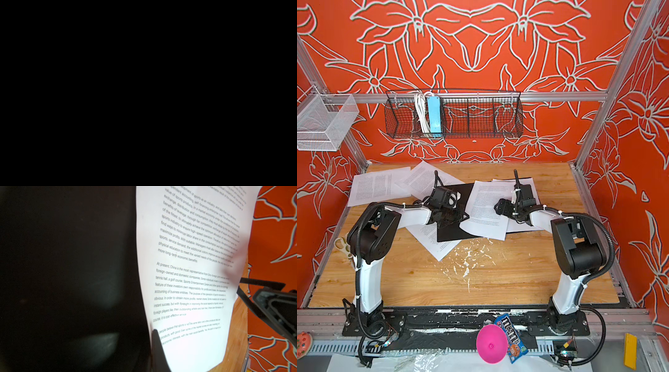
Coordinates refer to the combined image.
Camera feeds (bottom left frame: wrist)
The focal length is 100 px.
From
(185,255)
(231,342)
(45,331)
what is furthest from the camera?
(231,342)

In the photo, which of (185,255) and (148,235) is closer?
(148,235)

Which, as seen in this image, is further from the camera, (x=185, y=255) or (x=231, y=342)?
(x=231, y=342)

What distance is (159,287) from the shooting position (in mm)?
104

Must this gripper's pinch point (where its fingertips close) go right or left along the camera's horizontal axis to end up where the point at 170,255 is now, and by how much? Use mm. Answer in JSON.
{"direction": "right", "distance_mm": 21}

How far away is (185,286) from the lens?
12.5 centimetres

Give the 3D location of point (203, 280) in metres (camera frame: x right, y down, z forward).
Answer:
(0.071, 0.007, 0.141)

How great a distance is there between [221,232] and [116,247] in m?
0.153

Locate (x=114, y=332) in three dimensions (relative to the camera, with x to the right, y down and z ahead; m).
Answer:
(-0.027, 0.040, 0.076)

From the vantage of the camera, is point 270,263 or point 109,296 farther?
point 270,263

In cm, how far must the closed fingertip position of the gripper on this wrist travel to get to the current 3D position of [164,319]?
2.4

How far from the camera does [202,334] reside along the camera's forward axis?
15.5 centimetres

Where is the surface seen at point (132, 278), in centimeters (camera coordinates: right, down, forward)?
(-1.5, 0.2, 8.4)

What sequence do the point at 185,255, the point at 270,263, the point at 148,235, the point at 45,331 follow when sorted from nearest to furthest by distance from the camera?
the point at 45,331 → the point at 148,235 → the point at 185,255 → the point at 270,263

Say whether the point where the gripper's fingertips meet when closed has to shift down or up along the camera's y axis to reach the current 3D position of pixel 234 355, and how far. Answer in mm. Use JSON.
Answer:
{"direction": "down", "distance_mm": 181}

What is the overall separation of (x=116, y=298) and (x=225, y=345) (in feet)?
0.810

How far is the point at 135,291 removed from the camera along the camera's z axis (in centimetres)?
8.7

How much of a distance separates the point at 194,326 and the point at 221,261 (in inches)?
3.88

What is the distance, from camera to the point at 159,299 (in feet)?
0.346

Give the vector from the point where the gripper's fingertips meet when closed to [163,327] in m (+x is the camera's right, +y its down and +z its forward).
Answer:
(0.014, 0.000, 0.016)

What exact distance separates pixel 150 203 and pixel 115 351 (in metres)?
0.116

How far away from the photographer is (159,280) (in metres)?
0.103

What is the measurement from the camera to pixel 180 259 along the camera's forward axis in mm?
116

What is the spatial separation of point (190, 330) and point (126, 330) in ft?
0.316

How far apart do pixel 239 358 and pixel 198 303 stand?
434 mm

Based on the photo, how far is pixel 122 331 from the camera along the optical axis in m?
0.081

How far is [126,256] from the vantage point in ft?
0.263
